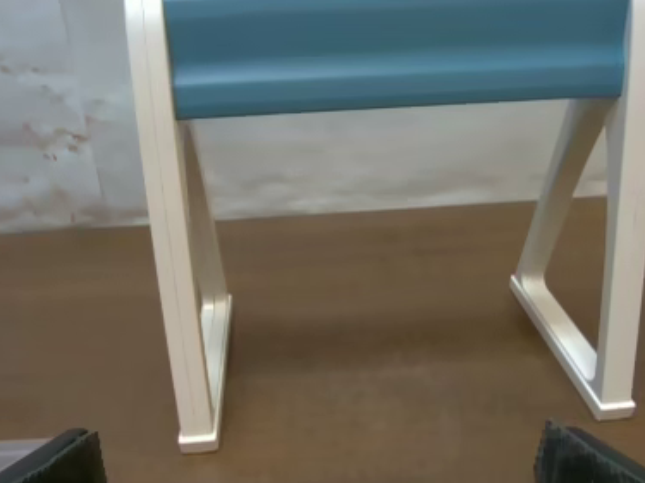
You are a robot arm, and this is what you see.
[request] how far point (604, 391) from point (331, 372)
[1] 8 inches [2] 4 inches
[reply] 1
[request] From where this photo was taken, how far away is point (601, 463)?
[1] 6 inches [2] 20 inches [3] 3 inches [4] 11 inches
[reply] 3
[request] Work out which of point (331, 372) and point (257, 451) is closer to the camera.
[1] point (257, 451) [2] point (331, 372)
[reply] 1
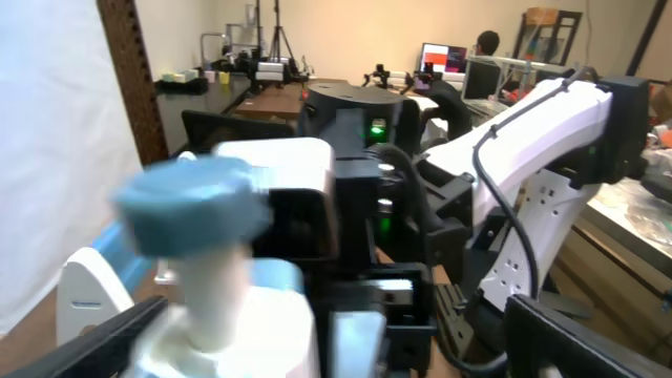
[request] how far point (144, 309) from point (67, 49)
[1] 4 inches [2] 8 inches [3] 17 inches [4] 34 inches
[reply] 4
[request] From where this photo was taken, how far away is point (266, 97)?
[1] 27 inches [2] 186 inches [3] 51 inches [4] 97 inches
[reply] 4
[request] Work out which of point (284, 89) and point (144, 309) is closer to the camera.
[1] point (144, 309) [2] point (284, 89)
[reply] 1
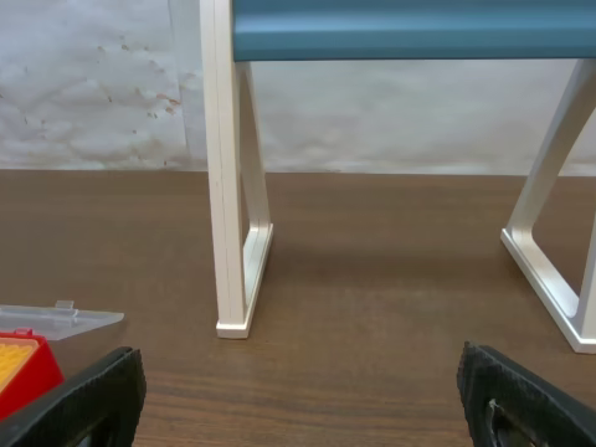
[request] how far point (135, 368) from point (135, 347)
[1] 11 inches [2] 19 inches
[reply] 1
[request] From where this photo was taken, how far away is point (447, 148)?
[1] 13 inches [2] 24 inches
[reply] 2
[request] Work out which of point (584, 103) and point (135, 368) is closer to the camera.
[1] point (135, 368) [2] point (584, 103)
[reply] 1
